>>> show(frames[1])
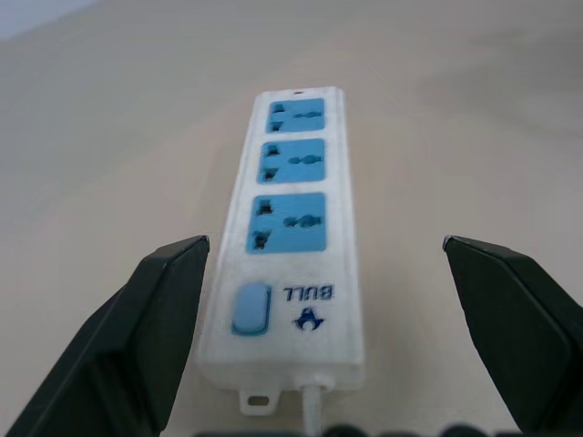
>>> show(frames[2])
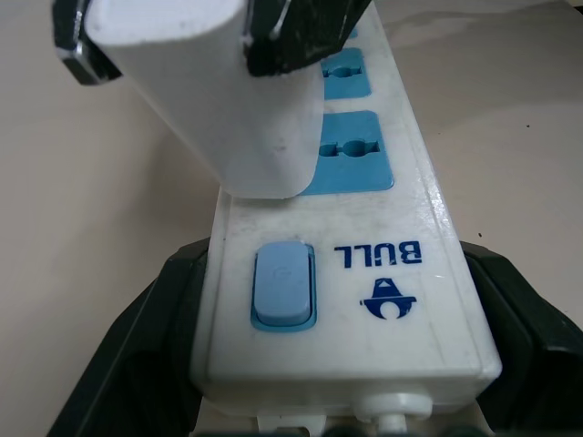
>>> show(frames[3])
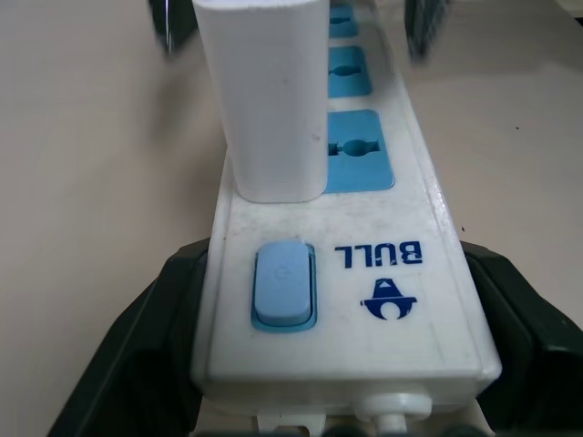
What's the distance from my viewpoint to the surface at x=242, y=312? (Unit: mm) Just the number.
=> 69
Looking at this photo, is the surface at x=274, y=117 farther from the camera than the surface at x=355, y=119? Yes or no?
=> No.
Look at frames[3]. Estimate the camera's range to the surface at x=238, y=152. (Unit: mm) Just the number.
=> 76
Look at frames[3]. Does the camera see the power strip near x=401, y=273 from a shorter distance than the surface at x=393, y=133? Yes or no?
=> Yes.
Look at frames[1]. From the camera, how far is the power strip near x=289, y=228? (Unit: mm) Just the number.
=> 139
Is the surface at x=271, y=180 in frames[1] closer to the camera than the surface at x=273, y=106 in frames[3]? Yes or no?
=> No.
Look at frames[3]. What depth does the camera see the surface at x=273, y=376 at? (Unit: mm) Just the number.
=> 62
